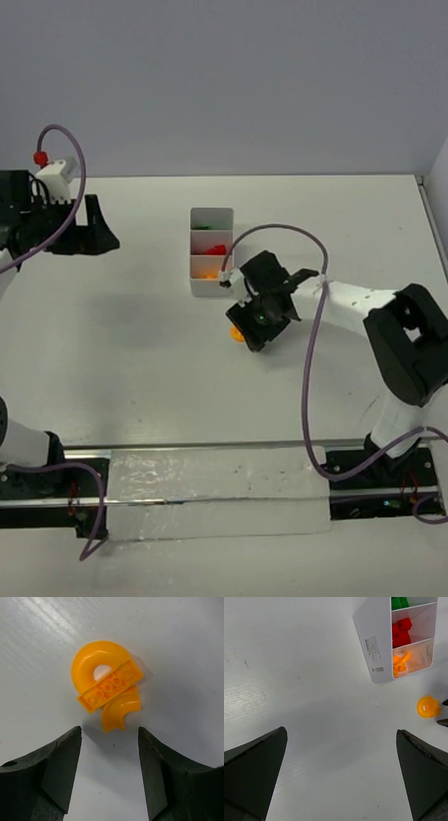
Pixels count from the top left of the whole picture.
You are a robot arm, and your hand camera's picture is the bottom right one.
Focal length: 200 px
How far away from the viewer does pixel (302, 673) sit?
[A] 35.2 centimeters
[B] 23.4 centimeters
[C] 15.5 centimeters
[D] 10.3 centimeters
A
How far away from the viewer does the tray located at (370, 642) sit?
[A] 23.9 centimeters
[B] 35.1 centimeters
B
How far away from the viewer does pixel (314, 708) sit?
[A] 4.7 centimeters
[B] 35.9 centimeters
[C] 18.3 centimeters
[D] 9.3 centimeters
B
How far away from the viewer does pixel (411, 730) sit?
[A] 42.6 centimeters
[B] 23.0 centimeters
A
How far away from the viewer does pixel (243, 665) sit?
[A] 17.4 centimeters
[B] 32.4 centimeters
B
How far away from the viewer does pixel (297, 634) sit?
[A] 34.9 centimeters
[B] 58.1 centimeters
A
